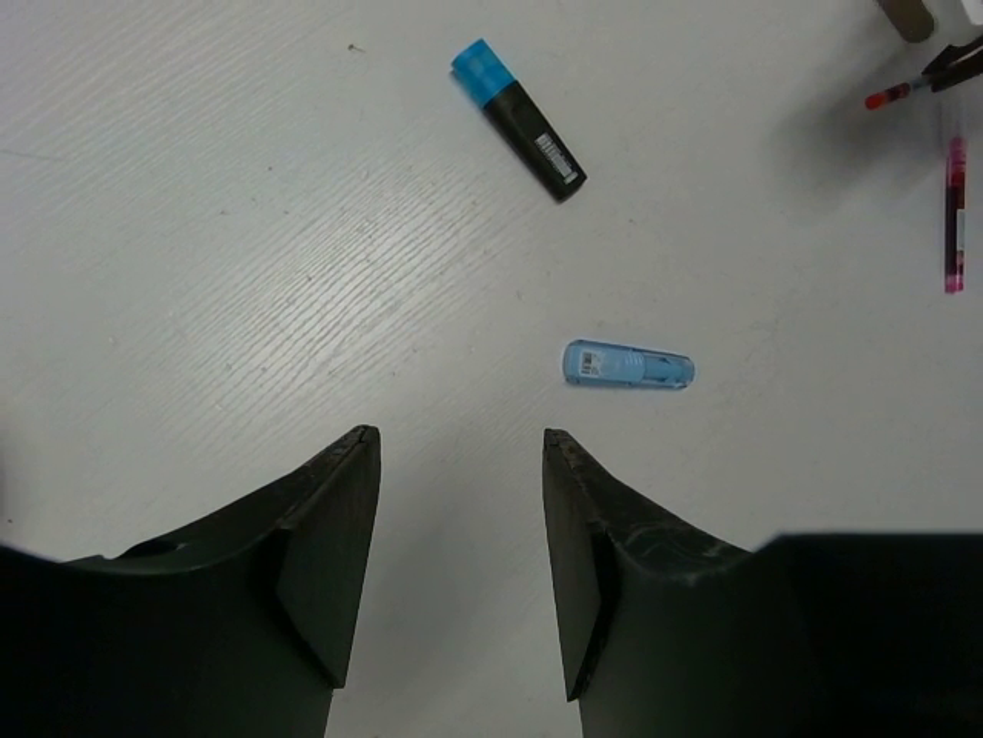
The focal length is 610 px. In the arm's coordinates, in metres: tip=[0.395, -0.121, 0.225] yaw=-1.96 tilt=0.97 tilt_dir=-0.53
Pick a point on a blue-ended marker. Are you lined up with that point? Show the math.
Blue-ended marker: at (489, 83)
Spot straight below the gripper: (403, 427)
Gap right in the picture ≈ 0.048 m
Gap up in the picture ≈ 0.205 m
Picture right, in the arm's axes = (cos(yaw), sin(yaw)) = (cos(-1.96), sin(-1.96)) = (-0.379, -0.925)
Picture up, in the arm's axes = (-sin(yaw), cos(yaw)) = (0.925, -0.379)
Move = gap right × picture right + gap up × picture up = 0.048 × (-0.379, -0.925) + 0.205 × (0.925, -0.379) = (0.171, -0.122) m
New position = tip + move = (0.395, -0.121) + (0.171, -0.122) = (0.566, -0.243) m
Distance to move = √(0.171² + (-0.122)²) = 0.210 m
Lined up (within 0.02 m)? 0.210 ≥ 0.02, so no
